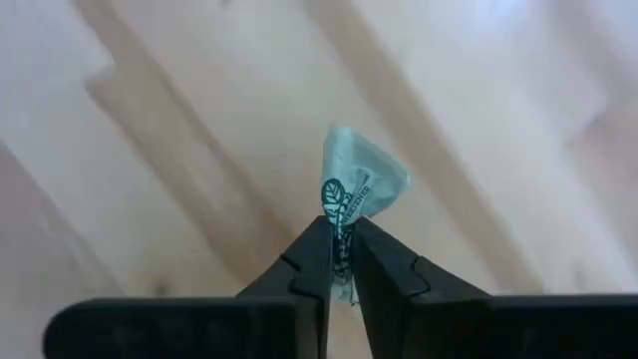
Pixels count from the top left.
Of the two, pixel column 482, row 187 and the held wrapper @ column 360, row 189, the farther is pixel column 482, row 187.
